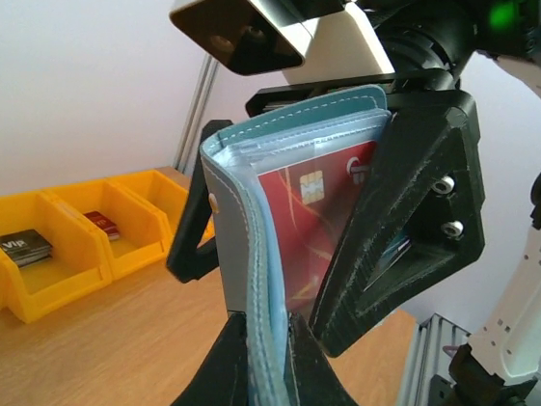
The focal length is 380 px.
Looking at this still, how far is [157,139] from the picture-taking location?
2.992 ft

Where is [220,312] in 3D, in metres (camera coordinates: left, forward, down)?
(0.078, 0.584, 0.170)

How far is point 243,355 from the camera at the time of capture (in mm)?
72

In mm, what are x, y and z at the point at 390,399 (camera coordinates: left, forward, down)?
(-177, 559, 290)

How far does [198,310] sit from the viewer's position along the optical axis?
1.878 feet

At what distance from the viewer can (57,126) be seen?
26.11 inches

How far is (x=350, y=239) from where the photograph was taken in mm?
115

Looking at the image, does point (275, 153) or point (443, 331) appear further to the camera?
point (443, 331)

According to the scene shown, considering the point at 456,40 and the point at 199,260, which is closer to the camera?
the point at 199,260

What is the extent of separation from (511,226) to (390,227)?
74.5 cm

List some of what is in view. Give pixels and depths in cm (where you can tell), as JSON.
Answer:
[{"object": "bins", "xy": [54, 284]}, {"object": "dark card", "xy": [23, 245], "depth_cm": 52.4}, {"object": "red credit card", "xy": [309, 222], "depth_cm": 12.8}]

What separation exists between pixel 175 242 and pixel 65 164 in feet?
2.180

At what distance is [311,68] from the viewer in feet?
0.547

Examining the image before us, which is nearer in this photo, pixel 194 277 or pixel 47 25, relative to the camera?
pixel 194 277

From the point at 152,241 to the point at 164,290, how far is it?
3.48 inches

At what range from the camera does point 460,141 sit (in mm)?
116

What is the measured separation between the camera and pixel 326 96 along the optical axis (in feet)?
0.447
